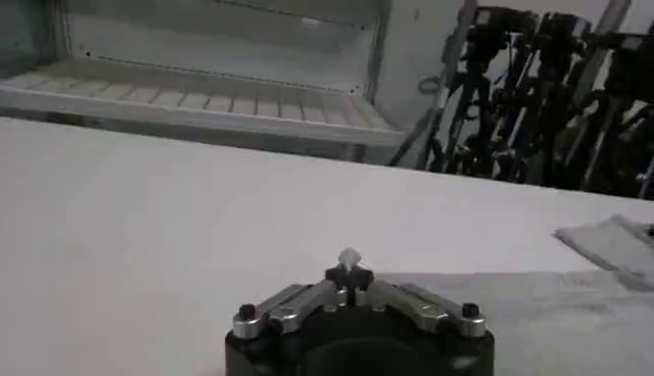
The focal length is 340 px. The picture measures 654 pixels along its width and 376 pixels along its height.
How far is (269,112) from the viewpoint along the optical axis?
83.2 cm

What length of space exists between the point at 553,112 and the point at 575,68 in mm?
264

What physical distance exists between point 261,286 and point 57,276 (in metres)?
0.131

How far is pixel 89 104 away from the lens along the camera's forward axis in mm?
700

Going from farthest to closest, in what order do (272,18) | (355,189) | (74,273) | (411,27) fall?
(272,18)
(411,27)
(355,189)
(74,273)

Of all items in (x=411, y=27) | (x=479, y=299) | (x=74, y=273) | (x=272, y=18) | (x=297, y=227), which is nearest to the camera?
(x=74, y=273)

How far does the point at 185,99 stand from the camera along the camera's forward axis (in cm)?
80.7

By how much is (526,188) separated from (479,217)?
169mm

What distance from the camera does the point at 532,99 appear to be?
3.250ft

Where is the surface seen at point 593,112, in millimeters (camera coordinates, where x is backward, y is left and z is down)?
(-1196, -949, -285)

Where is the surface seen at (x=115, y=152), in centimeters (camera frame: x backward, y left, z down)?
(-38.4, 24.3, -4.5)

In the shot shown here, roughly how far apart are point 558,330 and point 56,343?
329 mm

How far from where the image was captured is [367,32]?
1078 mm

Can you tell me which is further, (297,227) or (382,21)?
(382,21)

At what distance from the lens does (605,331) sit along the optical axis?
0.854ft

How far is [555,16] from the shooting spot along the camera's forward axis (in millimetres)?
928

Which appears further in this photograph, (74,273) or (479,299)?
(479,299)

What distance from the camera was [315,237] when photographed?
0.305m

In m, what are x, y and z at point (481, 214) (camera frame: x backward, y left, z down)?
(-0.404, -0.185, 0.026)

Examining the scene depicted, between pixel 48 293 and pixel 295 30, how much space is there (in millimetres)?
1012

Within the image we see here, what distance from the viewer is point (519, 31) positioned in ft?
2.676

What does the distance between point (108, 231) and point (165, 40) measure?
92.5 centimetres

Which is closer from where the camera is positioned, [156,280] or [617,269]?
[156,280]
